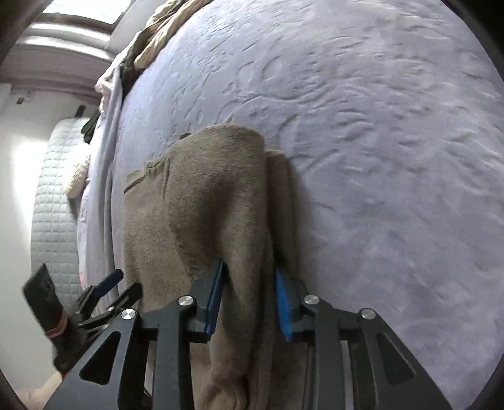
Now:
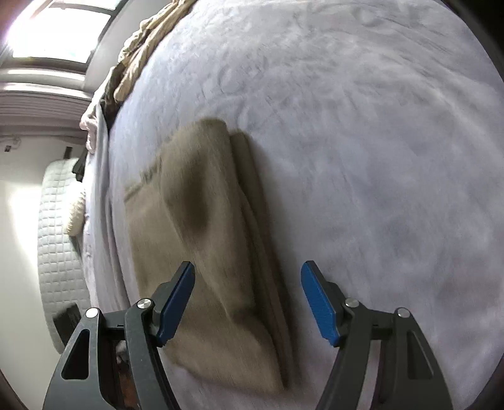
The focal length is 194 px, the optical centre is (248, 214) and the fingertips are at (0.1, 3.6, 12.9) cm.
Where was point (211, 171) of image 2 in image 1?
[236, 191]
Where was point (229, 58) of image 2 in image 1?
[280, 47]
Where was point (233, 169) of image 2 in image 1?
[264, 194]
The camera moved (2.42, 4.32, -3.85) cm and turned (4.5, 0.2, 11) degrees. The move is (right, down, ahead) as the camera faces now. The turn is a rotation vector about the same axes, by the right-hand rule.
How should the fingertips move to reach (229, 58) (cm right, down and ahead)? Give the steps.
In image 1: (280, 47)
Lens distortion: too large to triangulate
Depth ≈ 18.5 cm
Right of the camera ≈ -2.4 cm
Down from the camera ≈ -19.6 cm
Offset = (right, down, depth) − fingertips = (-2.4, -19.6, 18.5) − (0.1, 3.6, 12.9) = (-2.5, -23.2, 5.6) cm
Is that point where the fingertips would close? no
